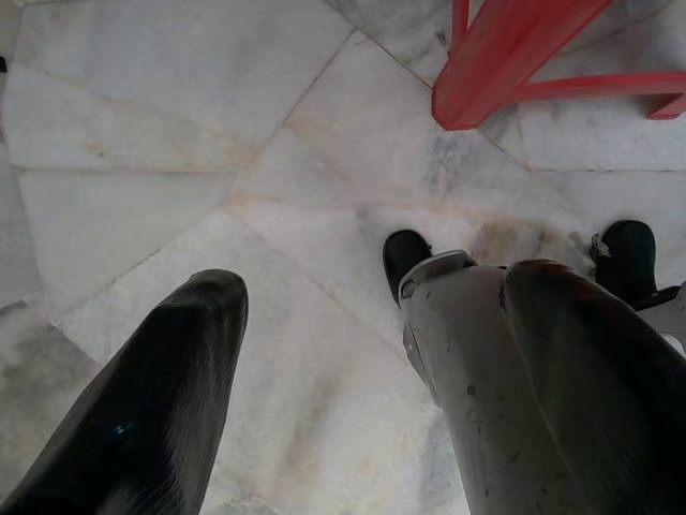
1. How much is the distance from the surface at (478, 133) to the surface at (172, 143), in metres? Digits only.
0.443
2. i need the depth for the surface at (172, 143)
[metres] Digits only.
0.638
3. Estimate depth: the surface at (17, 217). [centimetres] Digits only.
65.6
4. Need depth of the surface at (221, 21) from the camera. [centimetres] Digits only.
62.1
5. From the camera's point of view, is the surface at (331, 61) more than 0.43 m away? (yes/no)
yes
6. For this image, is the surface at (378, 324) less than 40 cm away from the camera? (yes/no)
no
